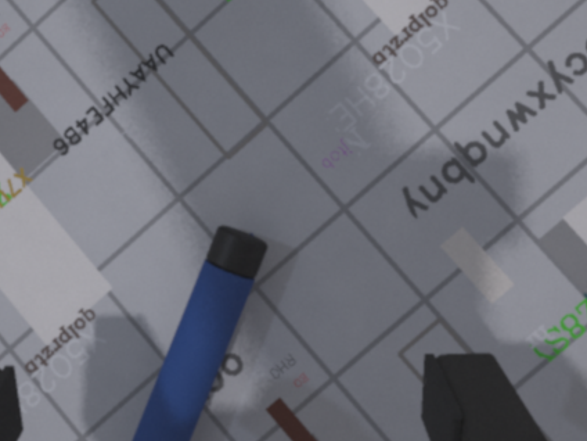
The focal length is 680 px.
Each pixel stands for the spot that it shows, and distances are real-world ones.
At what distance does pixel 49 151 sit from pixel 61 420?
8.8 cm

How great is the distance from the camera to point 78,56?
22.0 centimetres

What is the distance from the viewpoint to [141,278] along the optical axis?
0.220 metres

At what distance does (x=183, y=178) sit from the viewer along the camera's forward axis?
219 mm

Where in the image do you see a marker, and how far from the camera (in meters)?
[187,372], 0.203 meters

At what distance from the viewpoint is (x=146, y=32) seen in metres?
0.218

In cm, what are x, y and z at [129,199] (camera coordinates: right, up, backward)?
(-5.4, 0.7, -22.0)

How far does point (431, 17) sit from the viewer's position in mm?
213

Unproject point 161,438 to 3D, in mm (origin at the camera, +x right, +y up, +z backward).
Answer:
(-39, -64, -204)

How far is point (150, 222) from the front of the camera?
0.220 meters

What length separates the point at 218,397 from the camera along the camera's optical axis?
0.721ft

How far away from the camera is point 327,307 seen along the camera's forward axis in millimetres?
217
